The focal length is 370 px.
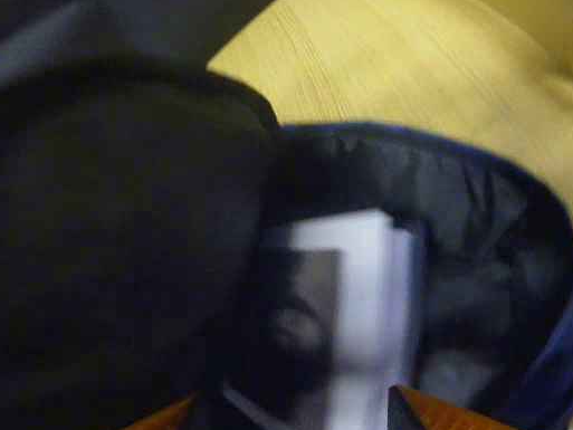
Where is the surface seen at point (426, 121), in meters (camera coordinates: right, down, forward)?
(0.117, -0.092, 0.277)

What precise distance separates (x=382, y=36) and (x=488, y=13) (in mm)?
117

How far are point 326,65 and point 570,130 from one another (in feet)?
0.853

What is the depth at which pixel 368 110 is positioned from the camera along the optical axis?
32.0cm

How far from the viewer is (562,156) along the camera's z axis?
19.6 cm

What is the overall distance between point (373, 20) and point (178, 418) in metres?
0.416

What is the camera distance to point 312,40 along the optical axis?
382 millimetres

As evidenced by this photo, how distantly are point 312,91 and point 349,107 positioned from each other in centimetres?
6.0

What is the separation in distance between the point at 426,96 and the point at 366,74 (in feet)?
0.245

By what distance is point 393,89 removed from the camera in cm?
30.3

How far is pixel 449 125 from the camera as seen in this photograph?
26.1 centimetres

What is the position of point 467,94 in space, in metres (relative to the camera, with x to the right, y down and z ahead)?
(0.148, -0.116, 0.253)

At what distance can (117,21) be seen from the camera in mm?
373

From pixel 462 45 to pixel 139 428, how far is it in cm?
37.0

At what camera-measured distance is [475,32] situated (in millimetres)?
248

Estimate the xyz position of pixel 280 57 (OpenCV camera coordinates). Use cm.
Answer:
(-0.6, -22.8, 41.4)

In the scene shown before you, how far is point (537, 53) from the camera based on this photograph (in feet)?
0.677

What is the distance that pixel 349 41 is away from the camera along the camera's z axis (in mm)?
346

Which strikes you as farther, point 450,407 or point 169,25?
point 169,25
